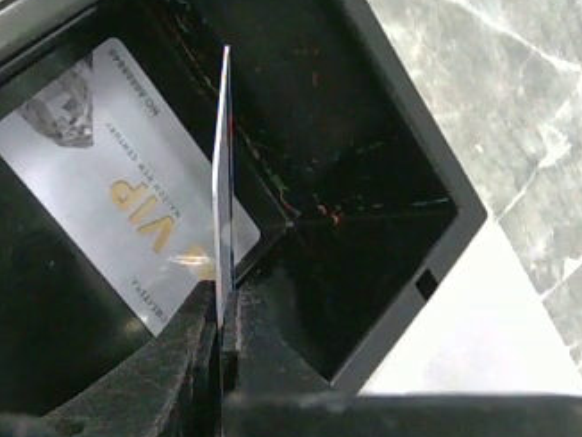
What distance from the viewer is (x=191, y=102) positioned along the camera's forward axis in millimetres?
233

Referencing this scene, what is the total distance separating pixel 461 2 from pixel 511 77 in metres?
0.048

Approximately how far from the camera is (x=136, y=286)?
0.220 metres

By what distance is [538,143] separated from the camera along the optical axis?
365mm

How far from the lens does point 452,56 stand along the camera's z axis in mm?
328

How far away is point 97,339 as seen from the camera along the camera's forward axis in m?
0.208

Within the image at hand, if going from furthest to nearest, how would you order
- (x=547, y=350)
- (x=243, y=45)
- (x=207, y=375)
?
(x=547, y=350), (x=243, y=45), (x=207, y=375)

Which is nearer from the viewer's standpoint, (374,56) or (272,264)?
(374,56)

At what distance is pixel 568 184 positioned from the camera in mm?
380

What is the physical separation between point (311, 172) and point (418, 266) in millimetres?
57

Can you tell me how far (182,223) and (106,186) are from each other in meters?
0.029

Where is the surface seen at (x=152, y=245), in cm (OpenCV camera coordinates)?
(-4.5, 0.9, 22.4)

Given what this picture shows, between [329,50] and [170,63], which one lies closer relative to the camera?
[329,50]

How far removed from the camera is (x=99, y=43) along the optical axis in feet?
0.708

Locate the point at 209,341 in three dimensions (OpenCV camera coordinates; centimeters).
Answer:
(-1.2, 1.9, 10.6)

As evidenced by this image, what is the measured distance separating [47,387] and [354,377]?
0.088 metres

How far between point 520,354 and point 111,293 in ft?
0.705

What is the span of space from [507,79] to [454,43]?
0.137 feet

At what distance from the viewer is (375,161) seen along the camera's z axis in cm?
21.1

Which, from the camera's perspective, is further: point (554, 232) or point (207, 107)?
point (554, 232)

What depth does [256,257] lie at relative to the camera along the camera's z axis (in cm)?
24.4

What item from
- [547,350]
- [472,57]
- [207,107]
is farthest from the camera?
[547,350]

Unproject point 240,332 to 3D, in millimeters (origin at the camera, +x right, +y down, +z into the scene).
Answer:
(-8, 18, 110)
